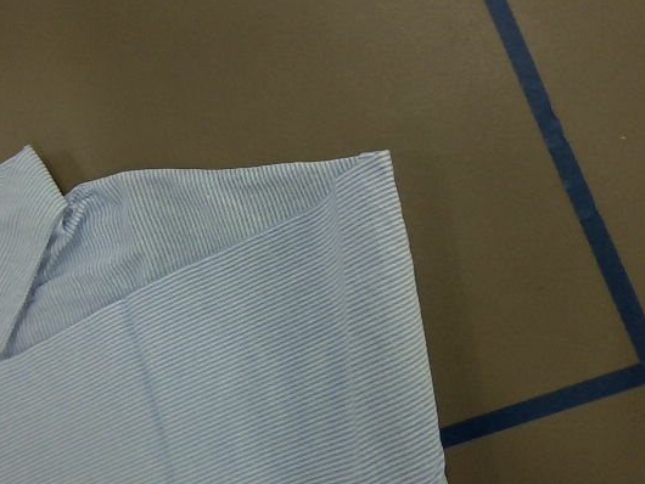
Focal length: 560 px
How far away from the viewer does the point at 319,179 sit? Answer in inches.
11.8 in

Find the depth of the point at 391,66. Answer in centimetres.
29.9 cm

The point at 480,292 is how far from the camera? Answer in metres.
0.278 m

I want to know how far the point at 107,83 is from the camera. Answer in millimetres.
342 mm

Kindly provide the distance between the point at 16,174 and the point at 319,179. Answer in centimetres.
18.3 cm

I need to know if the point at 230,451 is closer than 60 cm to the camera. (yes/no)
yes

